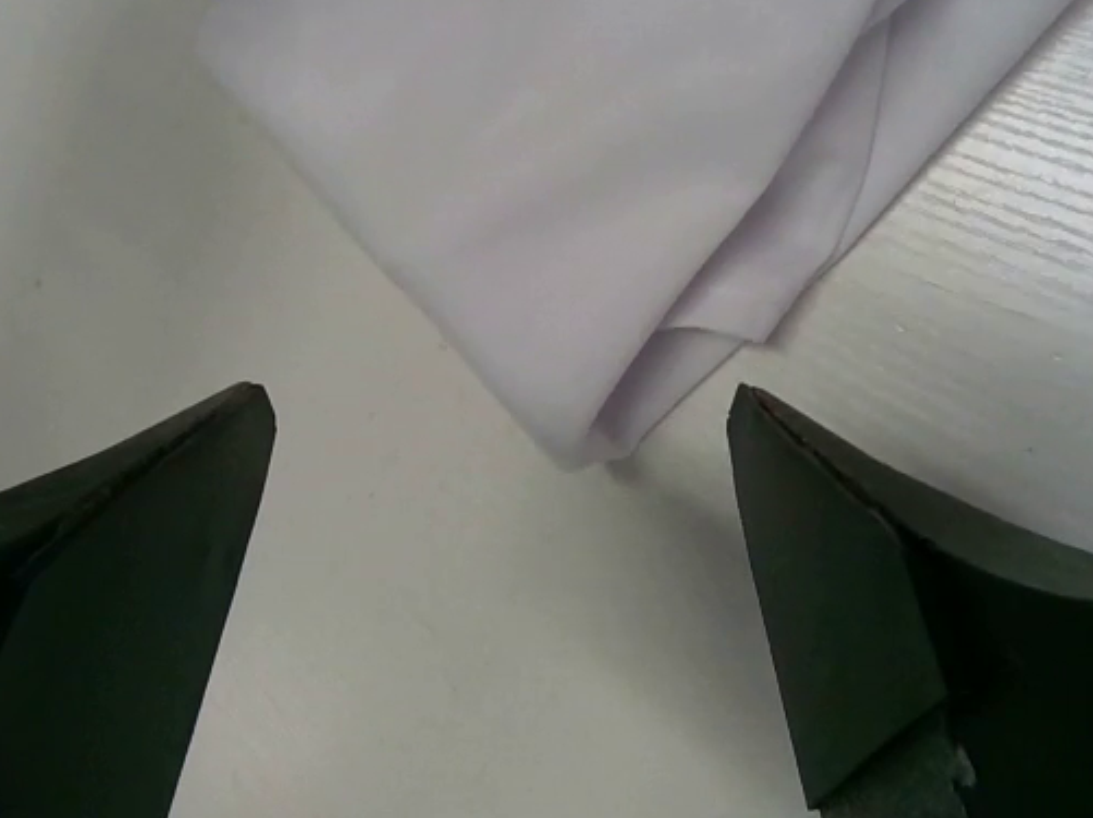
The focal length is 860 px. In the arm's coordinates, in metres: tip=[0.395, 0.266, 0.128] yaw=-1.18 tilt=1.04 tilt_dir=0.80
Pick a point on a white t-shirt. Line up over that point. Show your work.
White t-shirt: at (609, 46)
Going straight down, the gripper lands at: (737, 379)
Error right in the picture: about -0.021 m
Error up in the picture: about 0.090 m
Picture right, in the arm's axes = (cos(yaw), sin(yaw)) = (cos(-1.18), sin(-1.18)) = (0.381, -0.925)
Picture up, in the arm's axes = (-sin(yaw), cos(yaw)) = (0.925, 0.381)
Move = error right * picture right + error up * picture up = -0.021 * (0.381, -0.925) + 0.090 * (0.925, 0.381) = (0.075, 0.054) m
Goal = tip + move = (0.395, 0.266) + (0.075, 0.054) = (0.470, 0.320) m
Length of the move = sqrt(0.075^2 + 0.054^2) = 0.092 m
Lined up to begin with (within 0.02 m)? 0.092 >= 0.02, so no
